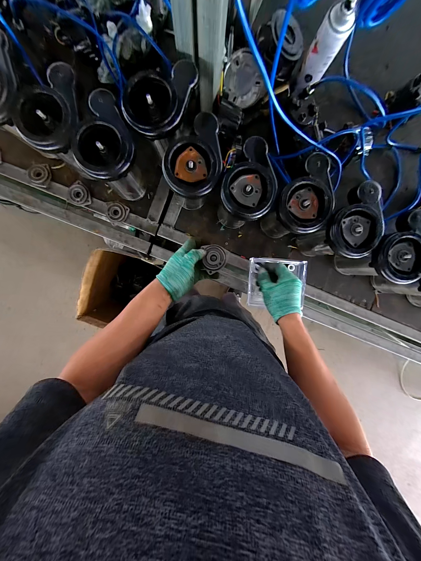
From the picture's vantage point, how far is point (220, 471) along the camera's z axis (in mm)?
162

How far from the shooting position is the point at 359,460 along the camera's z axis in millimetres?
269

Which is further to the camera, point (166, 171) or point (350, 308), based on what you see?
point (350, 308)

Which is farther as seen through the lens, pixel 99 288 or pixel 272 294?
pixel 99 288

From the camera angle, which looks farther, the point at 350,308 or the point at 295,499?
the point at 350,308

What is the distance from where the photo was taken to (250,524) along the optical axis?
0.451 ft

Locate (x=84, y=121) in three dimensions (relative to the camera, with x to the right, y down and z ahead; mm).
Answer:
(-262, -331, 399)

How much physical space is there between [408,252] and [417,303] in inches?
12.28

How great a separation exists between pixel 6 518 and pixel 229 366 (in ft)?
0.77

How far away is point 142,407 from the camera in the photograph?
0.20 m

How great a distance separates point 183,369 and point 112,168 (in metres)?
0.43

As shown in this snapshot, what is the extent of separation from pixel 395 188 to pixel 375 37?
0.45 metres

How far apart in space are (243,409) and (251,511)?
0.08 m

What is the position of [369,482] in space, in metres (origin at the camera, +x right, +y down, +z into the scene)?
(0.199, 0.252, 0.239)

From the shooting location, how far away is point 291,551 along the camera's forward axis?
0.13 meters

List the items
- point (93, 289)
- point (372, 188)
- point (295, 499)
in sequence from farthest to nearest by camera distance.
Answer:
point (93, 289) → point (372, 188) → point (295, 499)

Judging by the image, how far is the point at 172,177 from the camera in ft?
1.31

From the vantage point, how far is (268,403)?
234 mm

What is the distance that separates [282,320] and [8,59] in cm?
76.3

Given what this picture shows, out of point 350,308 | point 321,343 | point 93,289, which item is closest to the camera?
point 350,308

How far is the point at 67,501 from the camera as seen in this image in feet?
0.47

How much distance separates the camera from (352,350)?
1485 mm

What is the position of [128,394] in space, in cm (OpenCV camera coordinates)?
(-9.0, 12.5, 21.0)
